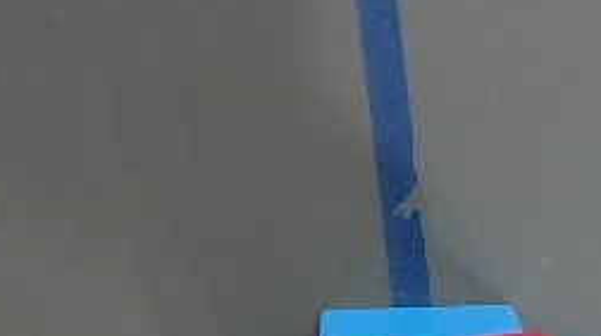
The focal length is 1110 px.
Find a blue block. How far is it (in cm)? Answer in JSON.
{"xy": [349, 330], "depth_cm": 26.6}
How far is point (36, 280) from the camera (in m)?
0.272
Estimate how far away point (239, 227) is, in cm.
27.2
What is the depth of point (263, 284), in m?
0.274
